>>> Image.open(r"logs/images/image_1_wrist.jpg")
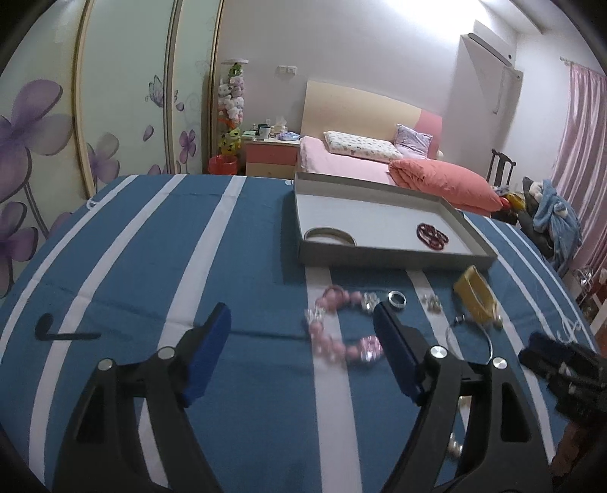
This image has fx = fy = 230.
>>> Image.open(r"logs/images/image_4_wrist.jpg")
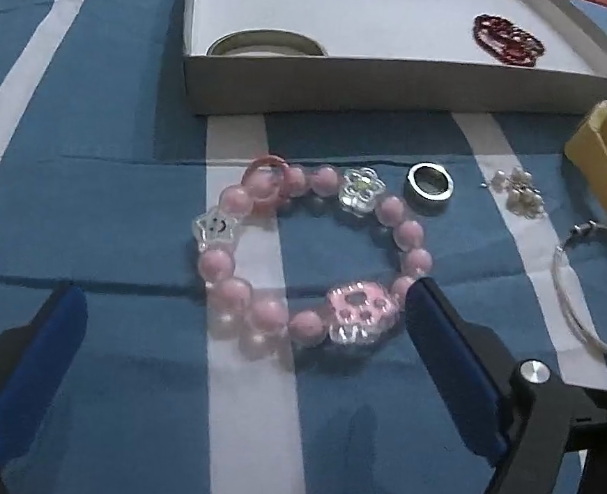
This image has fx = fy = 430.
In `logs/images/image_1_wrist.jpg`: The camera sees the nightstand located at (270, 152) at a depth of 1838 mm.
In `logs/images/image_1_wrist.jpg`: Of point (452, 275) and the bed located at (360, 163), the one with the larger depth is the bed located at (360, 163).
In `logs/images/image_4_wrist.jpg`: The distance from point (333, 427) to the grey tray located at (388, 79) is 152 mm.
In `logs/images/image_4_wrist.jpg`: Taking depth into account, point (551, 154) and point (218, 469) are 222 mm apart.
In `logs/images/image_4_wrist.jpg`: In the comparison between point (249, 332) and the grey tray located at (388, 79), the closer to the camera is point (249, 332).
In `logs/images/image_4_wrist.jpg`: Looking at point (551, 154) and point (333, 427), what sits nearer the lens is point (333, 427).
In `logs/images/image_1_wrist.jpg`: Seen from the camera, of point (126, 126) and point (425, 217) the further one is point (126, 126).
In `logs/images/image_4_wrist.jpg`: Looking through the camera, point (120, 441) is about 115 mm away.
